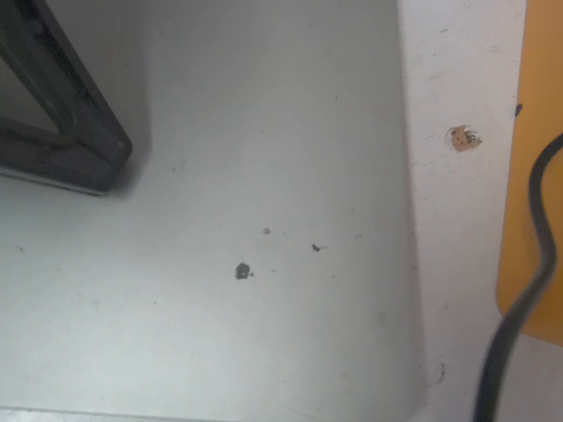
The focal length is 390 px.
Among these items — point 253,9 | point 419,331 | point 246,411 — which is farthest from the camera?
point 253,9

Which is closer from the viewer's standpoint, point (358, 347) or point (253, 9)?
point (358, 347)

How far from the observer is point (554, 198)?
11.0cm

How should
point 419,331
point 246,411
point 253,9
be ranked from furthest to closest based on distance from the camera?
point 253,9 → point 419,331 → point 246,411

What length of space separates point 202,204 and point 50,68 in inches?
1.86

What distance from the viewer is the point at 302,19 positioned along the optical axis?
0.459 feet

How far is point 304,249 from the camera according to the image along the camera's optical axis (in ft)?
0.35

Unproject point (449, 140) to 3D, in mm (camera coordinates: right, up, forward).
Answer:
(56, 22, 138)

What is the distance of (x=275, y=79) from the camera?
0.13 m

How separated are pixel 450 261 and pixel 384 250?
23 millimetres

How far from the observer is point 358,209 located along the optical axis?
117 millimetres

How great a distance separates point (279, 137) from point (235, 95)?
19 millimetres

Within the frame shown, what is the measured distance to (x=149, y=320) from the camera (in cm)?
9.4

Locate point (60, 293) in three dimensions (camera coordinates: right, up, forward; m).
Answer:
(-0.057, -0.020, 0.094)

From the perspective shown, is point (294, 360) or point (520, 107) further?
point (520, 107)

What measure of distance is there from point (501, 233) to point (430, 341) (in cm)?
4.2

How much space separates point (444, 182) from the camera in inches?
5.17

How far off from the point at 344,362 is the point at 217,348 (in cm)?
3.3

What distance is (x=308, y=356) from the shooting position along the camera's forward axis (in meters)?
0.10

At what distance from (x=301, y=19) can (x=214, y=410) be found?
120 mm

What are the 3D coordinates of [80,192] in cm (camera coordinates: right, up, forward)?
(-5.6, 0.5, 10.3)

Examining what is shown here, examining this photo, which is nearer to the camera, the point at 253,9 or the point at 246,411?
the point at 246,411

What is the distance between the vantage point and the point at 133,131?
11.2 centimetres
